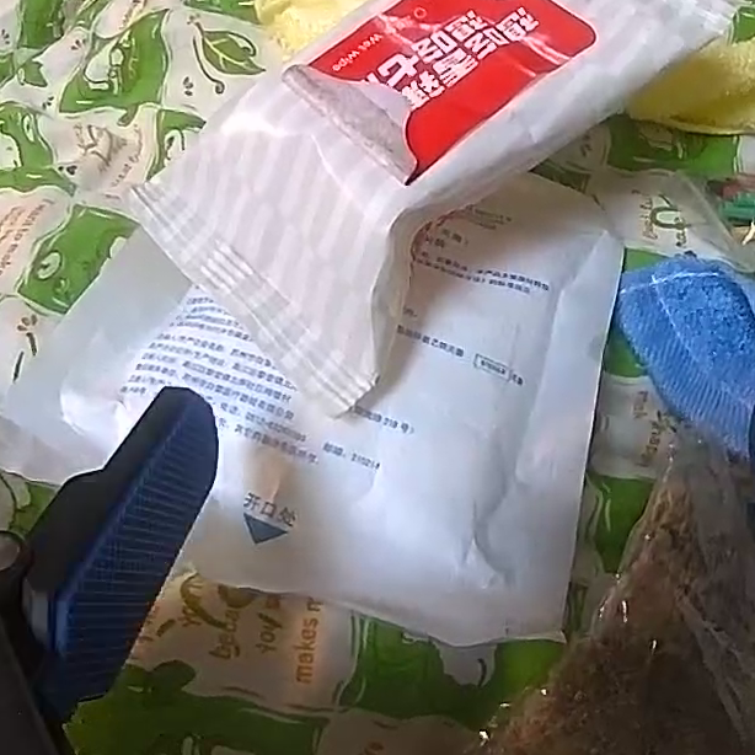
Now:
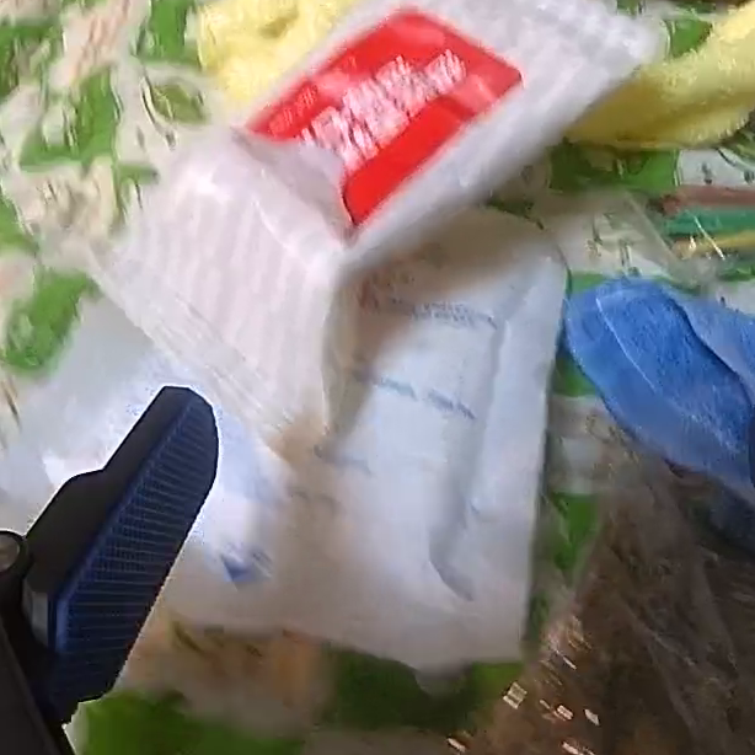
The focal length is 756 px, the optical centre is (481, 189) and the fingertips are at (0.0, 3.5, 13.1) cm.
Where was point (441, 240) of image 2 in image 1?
[498, 202]
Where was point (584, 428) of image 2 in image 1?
[632, 410]
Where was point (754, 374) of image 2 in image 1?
out of view
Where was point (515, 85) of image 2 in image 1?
[589, 43]
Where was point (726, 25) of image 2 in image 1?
out of view
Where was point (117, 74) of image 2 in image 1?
[169, 21]
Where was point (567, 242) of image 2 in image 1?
[623, 219]
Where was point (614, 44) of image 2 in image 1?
[689, 13]
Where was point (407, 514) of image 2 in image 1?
[448, 482]
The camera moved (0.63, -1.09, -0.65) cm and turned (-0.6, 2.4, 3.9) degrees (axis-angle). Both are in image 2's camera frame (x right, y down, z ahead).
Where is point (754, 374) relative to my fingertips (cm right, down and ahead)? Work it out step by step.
Same point in image 1: out of view, so can't triangulate
Depth ≈ 16.5 cm
Right of the camera ≈ 6.4 cm
Down from the camera ≈ 4.3 cm
From the fingertips = (right, down, depth) − fingertips = (6.4, 4.3, 16.5) − (0.0, 3.5, 13.1) = (6.4, 0.8, 3.4) cm
Between the fingers? no
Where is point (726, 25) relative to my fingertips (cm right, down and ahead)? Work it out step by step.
Same point in image 1: out of view, so can't triangulate
Depth ≈ 22.5 cm
Right of the camera ≈ 7.7 cm
Down from the camera ≈ -5.2 cm
From the fingertips = (right, down, depth) − fingertips = (7.7, -5.2, 22.5) − (0.0, 3.5, 13.1) = (7.7, -8.7, 9.4) cm
Between the fingers? no
